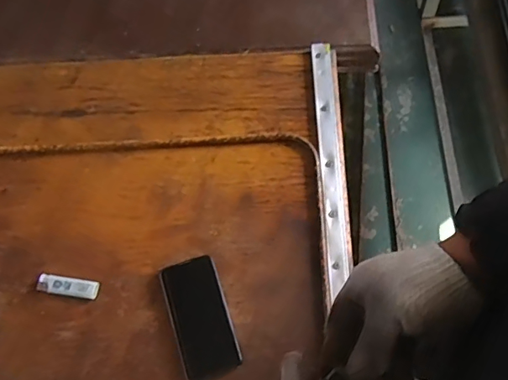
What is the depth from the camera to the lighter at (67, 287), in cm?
64.2
